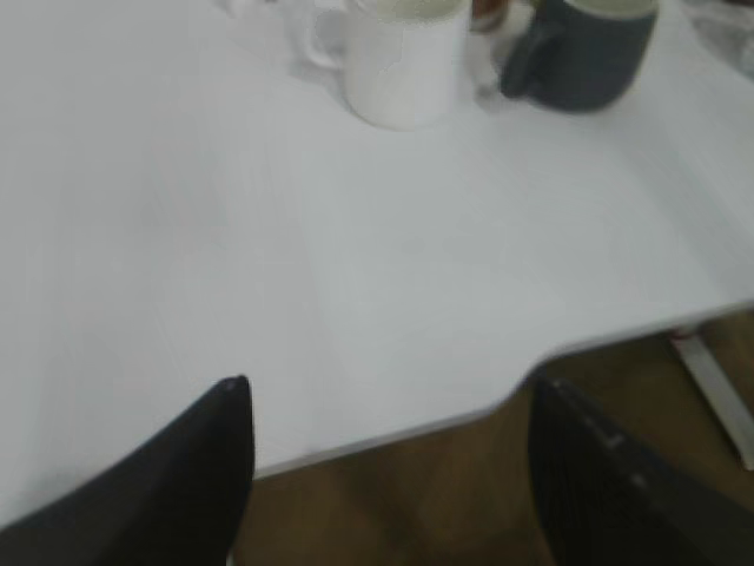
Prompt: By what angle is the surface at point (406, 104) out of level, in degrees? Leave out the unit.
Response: 86

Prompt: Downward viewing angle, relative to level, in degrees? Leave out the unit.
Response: 56

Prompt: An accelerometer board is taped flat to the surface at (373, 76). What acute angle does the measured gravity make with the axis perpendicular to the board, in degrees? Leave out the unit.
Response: 86

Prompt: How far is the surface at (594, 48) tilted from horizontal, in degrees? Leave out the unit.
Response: 87

